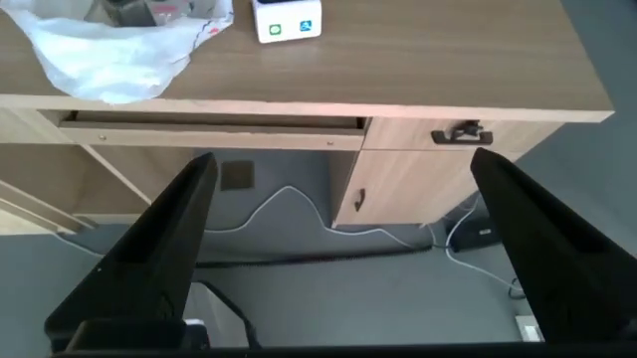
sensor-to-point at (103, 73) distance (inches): 15.1
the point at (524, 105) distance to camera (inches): 18.2
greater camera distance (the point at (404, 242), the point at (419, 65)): point at (404, 242)
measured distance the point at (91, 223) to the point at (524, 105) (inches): 46.0
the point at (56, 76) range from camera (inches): 15.6
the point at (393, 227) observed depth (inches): 44.0
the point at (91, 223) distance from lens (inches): 39.8
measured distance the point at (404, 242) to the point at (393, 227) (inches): 2.4
